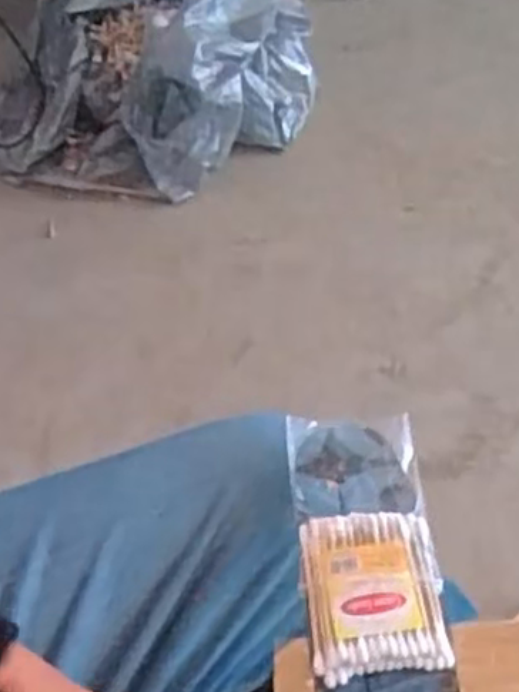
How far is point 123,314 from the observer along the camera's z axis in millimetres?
1227

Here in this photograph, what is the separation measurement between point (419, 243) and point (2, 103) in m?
0.627

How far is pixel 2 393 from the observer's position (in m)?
1.179

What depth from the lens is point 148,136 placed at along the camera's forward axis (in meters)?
1.318

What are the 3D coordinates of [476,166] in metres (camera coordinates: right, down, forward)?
(0.293, -0.241, 1.343)

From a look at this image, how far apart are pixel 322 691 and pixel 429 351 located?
2.613 feet

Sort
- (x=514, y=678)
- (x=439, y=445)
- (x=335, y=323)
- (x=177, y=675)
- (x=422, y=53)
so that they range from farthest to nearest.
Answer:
(x=422, y=53) > (x=335, y=323) > (x=439, y=445) > (x=177, y=675) > (x=514, y=678)

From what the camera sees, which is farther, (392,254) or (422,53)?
(422,53)

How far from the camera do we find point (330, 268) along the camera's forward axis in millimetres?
1255

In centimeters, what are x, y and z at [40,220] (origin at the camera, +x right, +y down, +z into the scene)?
(-28.5, -16.2, 128.8)

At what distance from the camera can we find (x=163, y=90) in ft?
4.234

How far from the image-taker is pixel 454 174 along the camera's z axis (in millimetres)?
1326

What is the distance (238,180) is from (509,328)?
16.13 inches

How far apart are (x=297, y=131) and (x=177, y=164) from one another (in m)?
0.195

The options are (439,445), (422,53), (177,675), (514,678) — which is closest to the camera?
(514,678)

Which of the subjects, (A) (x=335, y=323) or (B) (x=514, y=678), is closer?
(B) (x=514, y=678)

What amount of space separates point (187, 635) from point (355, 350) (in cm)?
75.8

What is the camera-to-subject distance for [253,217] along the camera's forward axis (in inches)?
50.80

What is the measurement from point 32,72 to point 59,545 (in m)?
1.070

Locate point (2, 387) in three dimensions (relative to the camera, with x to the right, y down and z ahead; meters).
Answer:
(-0.310, 0.050, 1.181)

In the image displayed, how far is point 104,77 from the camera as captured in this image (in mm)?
1349

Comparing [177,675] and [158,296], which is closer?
[177,675]

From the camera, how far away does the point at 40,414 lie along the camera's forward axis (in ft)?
3.812
